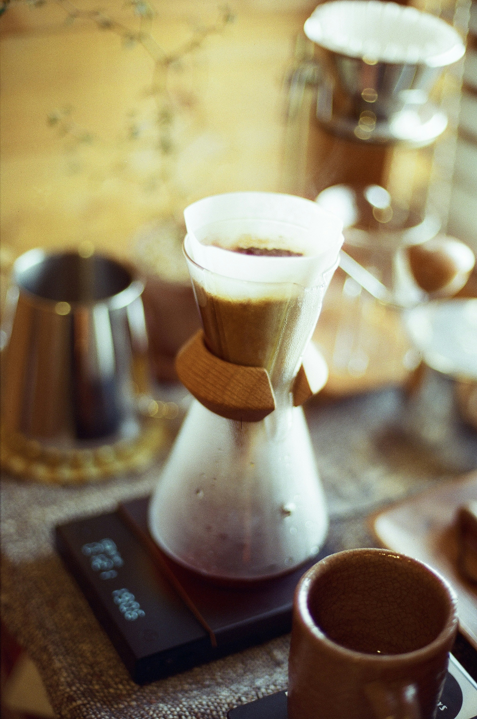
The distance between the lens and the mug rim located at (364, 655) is 481mm.
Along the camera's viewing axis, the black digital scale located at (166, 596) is 622mm out.
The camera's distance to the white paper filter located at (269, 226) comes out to 593mm.
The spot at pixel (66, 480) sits 768mm from the camera.
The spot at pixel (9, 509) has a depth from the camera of 734mm.
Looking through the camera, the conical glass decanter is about 555mm away.
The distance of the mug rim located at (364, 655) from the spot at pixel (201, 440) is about 174mm.
